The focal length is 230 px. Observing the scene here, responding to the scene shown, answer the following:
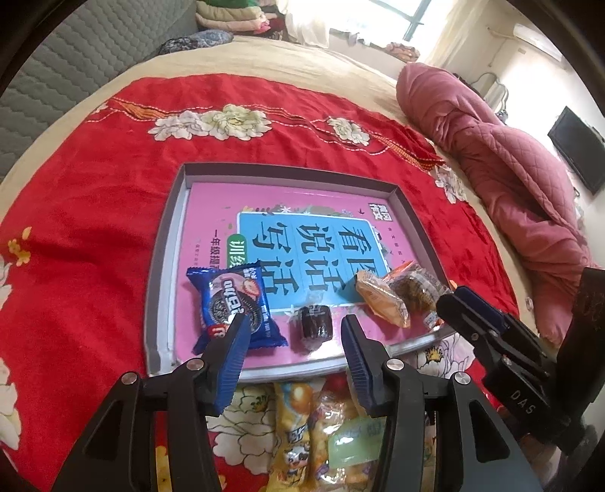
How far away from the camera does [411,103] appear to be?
1.897ft

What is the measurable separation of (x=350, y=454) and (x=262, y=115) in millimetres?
478

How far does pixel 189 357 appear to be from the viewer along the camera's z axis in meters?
0.15

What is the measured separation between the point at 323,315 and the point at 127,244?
19.2 cm

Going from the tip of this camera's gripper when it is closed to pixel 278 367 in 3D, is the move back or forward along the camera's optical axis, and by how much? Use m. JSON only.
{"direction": "forward", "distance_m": 0.038}

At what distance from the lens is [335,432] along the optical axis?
0.443ft

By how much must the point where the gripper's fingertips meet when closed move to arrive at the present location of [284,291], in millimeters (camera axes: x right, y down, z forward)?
(-12, -6, 81)

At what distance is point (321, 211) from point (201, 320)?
189 millimetres

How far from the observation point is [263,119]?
35.3cm

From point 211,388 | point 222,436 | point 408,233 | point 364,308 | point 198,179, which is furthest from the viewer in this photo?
point 408,233

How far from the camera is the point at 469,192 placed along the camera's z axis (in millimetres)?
505

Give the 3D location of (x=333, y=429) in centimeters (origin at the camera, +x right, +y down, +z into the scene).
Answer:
(2.6, 12.4, 13.7)

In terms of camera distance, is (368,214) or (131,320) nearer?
(131,320)

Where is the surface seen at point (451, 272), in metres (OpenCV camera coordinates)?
(0.232, 0.019, 0.298)

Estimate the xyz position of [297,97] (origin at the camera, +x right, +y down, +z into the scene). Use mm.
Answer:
(-1, -374, 445)

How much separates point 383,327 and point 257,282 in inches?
5.25

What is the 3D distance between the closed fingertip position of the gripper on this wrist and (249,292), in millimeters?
59

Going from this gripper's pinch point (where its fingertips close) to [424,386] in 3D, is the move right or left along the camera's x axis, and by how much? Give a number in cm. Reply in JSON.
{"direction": "right", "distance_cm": 4.4}

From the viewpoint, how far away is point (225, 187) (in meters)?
0.26

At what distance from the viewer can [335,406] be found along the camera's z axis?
149 mm

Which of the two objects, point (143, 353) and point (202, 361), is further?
point (143, 353)

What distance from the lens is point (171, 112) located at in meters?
0.32

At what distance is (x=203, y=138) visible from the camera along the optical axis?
29.8cm

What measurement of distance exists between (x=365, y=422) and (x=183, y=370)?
14.2 centimetres

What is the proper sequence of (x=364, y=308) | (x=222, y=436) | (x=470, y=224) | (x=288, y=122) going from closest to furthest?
(x=222, y=436) < (x=364, y=308) < (x=288, y=122) < (x=470, y=224)

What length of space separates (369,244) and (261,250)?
130mm

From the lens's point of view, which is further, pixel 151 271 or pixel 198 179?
pixel 198 179
